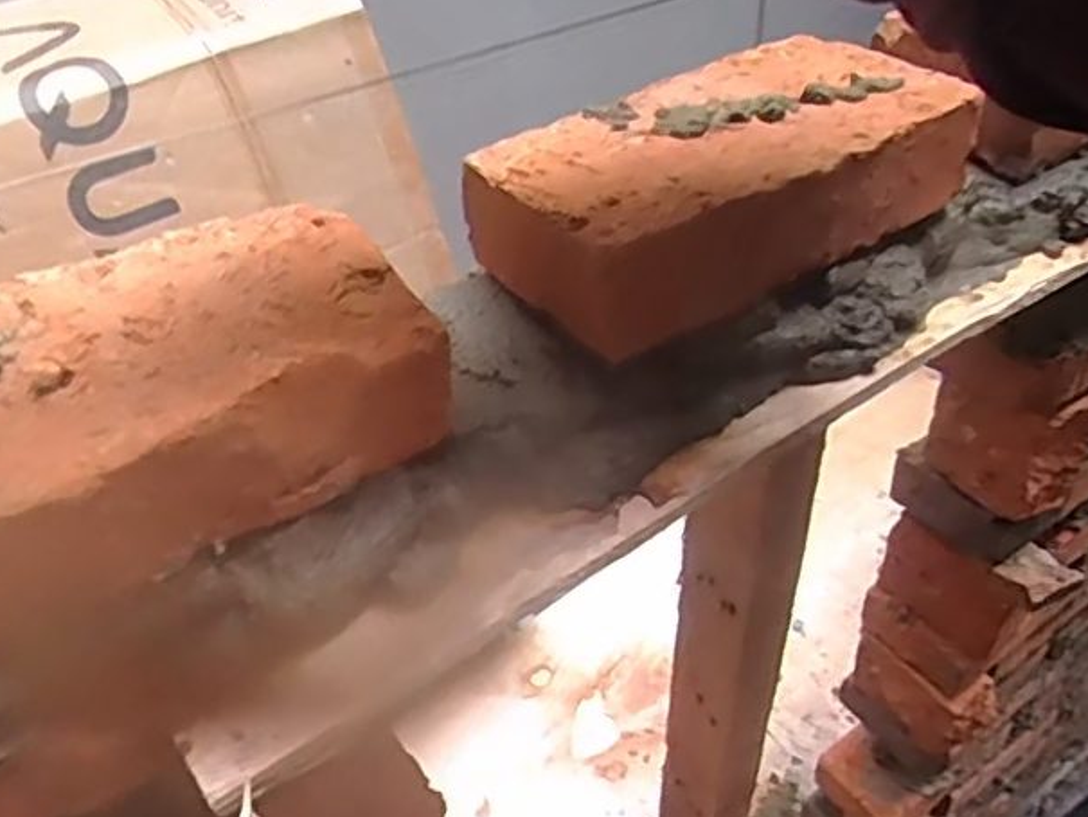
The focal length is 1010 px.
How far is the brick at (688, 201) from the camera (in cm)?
41.2
